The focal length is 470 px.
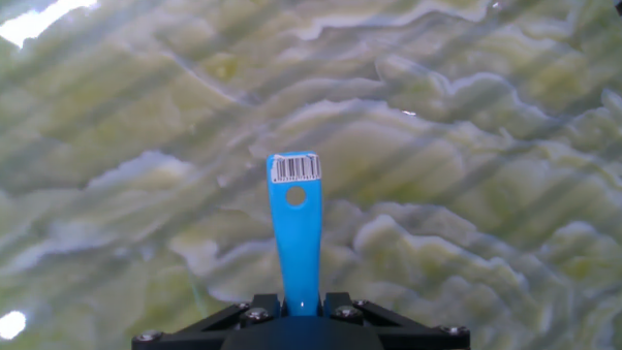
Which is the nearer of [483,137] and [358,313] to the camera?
[358,313]

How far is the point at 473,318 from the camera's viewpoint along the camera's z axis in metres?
0.31

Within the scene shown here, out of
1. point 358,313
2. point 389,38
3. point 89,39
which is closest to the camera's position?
point 358,313

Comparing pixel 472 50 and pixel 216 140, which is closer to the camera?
pixel 216 140

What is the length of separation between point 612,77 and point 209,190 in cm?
28.3

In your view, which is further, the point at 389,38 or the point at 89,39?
the point at 389,38

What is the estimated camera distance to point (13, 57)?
266 millimetres

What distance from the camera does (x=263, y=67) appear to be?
11.33 inches

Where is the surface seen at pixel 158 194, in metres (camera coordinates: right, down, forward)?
(-0.091, 0.012, 0.280)

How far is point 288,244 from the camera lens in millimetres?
148

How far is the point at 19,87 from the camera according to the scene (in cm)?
26.7

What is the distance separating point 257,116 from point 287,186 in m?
0.15

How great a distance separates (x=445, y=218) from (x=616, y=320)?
146mm

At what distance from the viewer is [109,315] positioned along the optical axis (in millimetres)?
277

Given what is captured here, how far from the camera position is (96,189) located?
0.900 ft

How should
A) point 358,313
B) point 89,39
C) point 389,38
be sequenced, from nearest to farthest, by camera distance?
1. point 358,313
2. point 89,39
3. point 389,38

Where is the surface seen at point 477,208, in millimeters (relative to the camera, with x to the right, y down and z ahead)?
(111, 22, 310)

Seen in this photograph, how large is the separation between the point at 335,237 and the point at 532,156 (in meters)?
0.14

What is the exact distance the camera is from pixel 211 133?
284mm

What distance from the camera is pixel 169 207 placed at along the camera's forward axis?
0.28 meters

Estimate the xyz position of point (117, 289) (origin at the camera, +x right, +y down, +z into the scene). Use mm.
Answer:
(-114, 68, 277)

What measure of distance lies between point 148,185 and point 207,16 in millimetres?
108

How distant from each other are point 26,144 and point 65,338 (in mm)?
115
